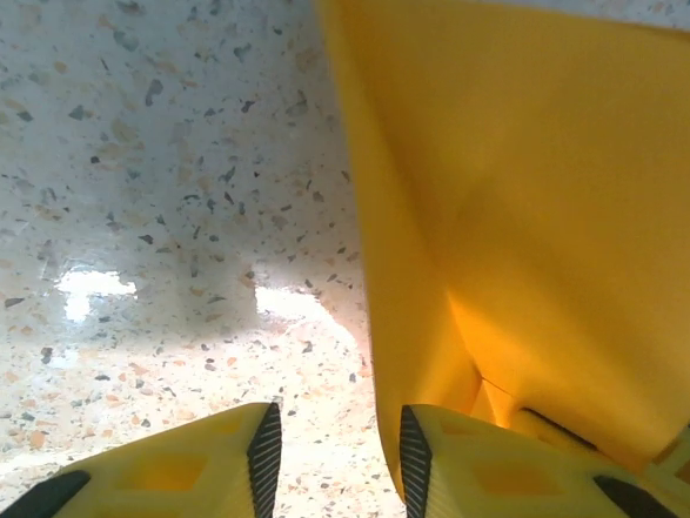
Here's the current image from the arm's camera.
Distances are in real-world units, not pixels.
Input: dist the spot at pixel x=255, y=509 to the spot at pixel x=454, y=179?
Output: 75 millimeters
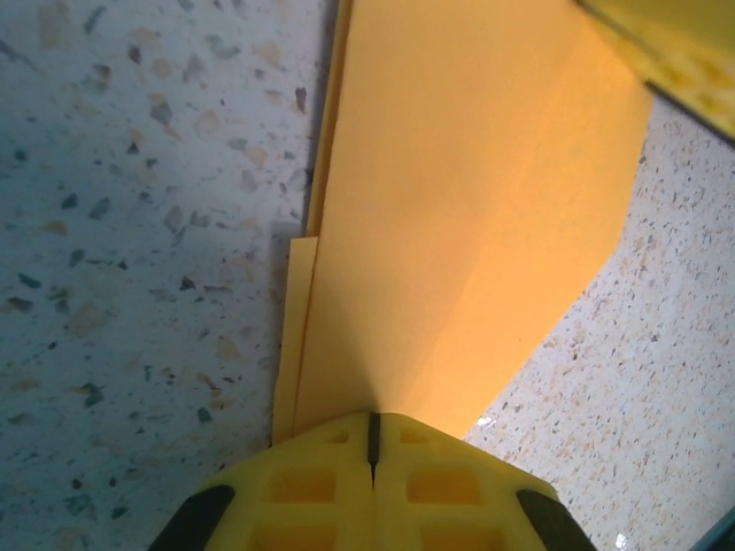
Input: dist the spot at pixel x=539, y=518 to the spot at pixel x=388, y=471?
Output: 22 millimeters
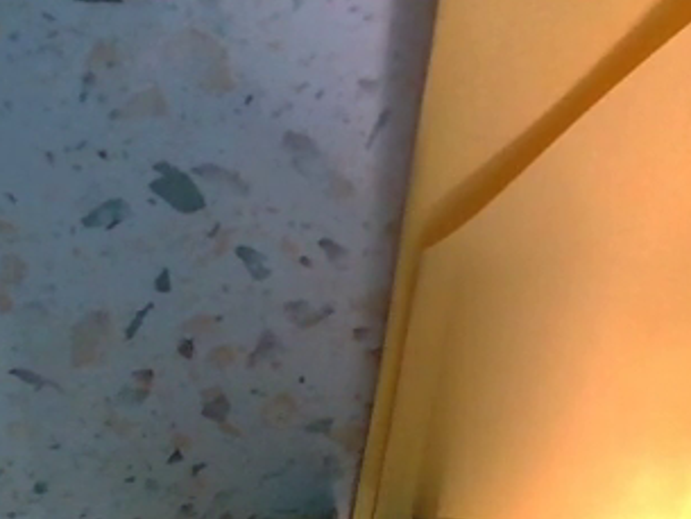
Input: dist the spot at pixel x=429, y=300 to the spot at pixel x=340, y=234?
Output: 10 millimeters
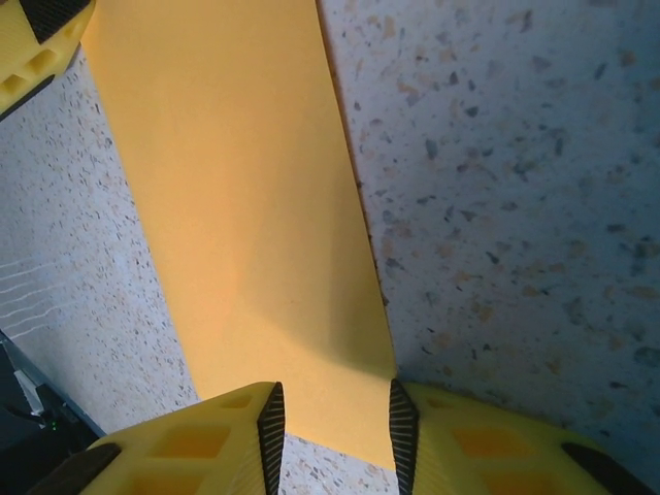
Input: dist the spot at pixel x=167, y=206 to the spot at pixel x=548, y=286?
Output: 114 millimeters
